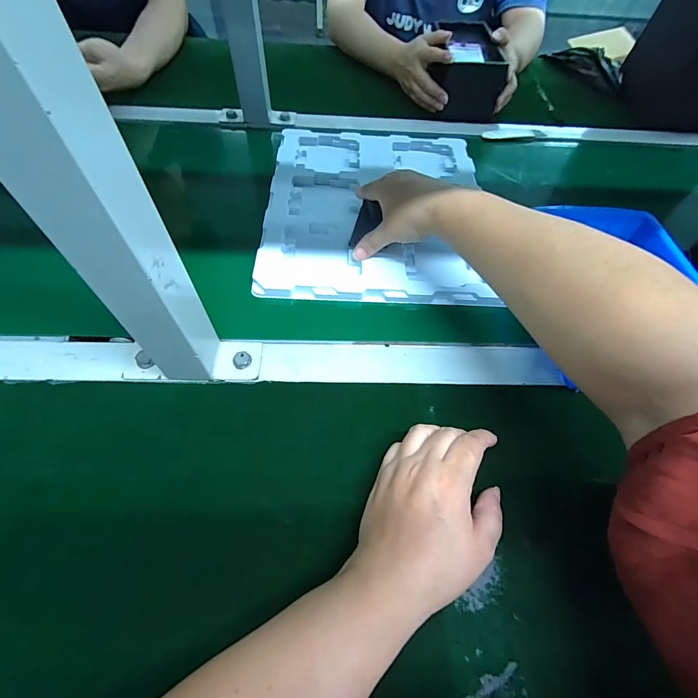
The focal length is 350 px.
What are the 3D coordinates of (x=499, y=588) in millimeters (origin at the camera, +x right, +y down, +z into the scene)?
(103, 164, 240)

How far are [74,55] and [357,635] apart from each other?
0.29m

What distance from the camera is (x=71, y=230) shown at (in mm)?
176

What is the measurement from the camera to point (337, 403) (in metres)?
0.31

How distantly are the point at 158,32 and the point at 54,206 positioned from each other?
70.3cm

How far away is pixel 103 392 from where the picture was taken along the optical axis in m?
0.30

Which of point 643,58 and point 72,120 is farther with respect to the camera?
point 643,58

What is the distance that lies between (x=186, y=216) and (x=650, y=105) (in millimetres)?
1166

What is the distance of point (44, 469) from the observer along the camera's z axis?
0.27 m

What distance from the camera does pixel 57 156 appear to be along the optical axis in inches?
5.68

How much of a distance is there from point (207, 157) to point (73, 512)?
1.07m

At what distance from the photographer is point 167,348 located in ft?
0.88

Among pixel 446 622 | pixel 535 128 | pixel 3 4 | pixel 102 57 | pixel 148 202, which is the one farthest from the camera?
pixel 535 128

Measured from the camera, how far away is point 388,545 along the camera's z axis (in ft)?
0.68

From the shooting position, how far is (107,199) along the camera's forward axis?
0.17 m

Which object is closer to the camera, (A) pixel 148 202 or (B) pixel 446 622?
(A) pixel 148 202

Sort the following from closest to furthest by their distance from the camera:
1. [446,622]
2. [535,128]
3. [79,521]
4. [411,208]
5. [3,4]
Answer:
[3,4] < [446,622] < [79,521] < [411,208] < [535,128]

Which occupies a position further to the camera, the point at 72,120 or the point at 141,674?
the point at 141,674

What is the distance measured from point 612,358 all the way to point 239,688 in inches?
9.82

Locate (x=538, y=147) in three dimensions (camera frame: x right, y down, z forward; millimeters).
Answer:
(305, -324, 564)

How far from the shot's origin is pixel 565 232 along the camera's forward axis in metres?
0.22

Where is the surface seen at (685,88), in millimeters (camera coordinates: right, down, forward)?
(558, -433, 583)

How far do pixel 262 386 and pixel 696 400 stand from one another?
0.28 meters
